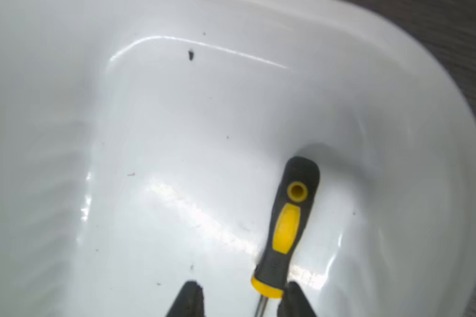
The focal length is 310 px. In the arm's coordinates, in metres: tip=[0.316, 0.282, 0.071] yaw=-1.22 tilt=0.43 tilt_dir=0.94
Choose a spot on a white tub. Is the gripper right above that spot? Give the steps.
White tub: at (112, 151)
Going straight down, the gripper lands at: (273, 232)
Offset right in the image ≈ -0.086 m
Offset up in the image ≈ 0.027 m
Image right, in the arm's axes = (cos(yaw), sin(yaw)) = (cos(-1.22), sin(-1.22)) = (0.344, -0.939)
Image up, in the arm's axes = (-sin(yaw), cos(yaw)) = (0.939, 0.344)
Move = offset right * image right + offset up * image up = -0.086 * (0.344, -0.939) + 0.027 * (0.939, 0.344) = (-0.004, 0.090) m
Target = tip + move = (0.316, 0.282) + (-0.004, 0.090) = (0.312, 0.372) m
Distance to move = sqrt((-0.004)^2 + 0.090^2) = 0.090 m
Lined up (within 0.02 m)? 0.090 >= 0.02, so no
